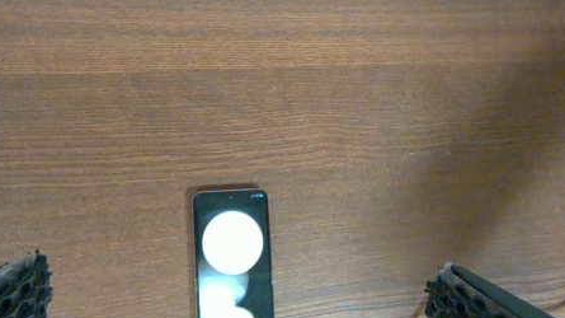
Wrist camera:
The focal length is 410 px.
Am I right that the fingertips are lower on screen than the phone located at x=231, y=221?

yes

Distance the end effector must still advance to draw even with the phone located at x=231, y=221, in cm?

about 23.9 cm

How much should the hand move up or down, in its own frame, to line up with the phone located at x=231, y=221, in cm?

down 16.6 cm

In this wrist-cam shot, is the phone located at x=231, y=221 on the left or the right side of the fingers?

left

